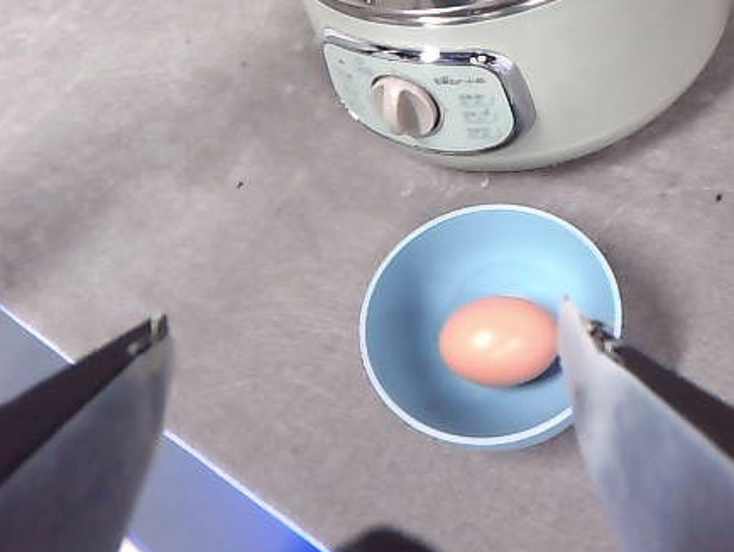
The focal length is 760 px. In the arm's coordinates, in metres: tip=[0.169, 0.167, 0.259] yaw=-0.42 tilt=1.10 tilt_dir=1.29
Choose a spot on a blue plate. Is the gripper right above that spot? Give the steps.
Blue plate: pixel (410, 293)
Spot straight below the gripper: below the picture
Gap right in the picture ≈ -0.038 m
Gap up in the picture ≈ 0.148 m
Picture right, in the arm's axes = (cos(yaw), sin(yaw)) = (cos(-0.42), sin(-0.42)) = (0.913, -0.408)
Picture up, in the arm's axes = (-sin(yaw), cos(yaw)) = (0.408, 0.913)
Move = gap right × picture right + gap up × picture up = -0.038 × (0.913, -0.408) + 0.148 × (0.408, 0.913) = (0.026, 0.151) m
New position = tip + move = (0.169, 0.167) + (0.026, 0.151) = (0.195, 0.318) m
Length of the move = √(0.026² + 0.151²) = 0.153 m
Lined up (within 0.02 m)? 0.153 ≥ 0.02, so no
